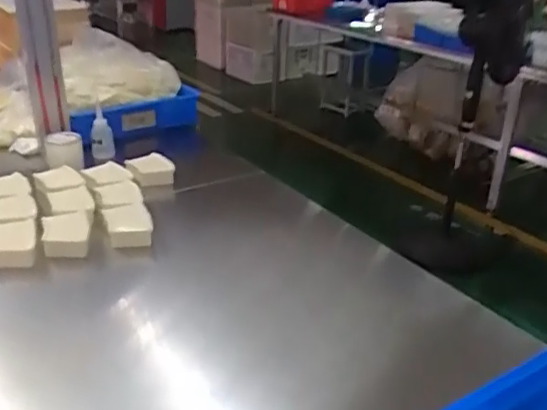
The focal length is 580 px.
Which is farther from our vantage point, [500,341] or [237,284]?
[237,284]

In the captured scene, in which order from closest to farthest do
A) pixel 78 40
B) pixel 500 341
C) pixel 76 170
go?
1. pixel 500 341
2. pixel 76 170
3. pixel 78 40

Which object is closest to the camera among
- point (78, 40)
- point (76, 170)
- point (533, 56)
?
point (76, 170)

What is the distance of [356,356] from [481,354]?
0.889 feet

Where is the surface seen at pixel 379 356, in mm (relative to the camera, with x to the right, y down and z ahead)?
(239, 342, 1325)

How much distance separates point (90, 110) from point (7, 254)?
2.020 feet

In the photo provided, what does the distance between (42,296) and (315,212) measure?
651 millimetres

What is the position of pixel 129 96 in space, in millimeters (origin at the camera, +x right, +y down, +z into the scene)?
(-391, -295, 1574)

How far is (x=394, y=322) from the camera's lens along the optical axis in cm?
126.5

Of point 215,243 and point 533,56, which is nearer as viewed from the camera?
point 215,243

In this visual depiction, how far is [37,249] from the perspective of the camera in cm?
103.6

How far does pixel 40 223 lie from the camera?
110.2 cm

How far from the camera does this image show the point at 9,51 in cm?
205.2

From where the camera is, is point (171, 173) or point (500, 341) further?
point (171, 173)

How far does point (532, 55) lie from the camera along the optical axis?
8.489 ft

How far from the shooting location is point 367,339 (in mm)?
1317

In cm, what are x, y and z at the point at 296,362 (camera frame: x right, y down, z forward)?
(5.6, 38.6, 143.2)

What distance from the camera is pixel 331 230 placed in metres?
1.338

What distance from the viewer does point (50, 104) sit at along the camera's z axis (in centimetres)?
144.6

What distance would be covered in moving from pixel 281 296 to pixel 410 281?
31.7 cm

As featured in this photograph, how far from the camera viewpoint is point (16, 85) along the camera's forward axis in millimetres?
1760

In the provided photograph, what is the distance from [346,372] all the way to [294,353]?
0.131m

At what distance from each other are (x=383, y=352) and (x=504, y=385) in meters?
0.661
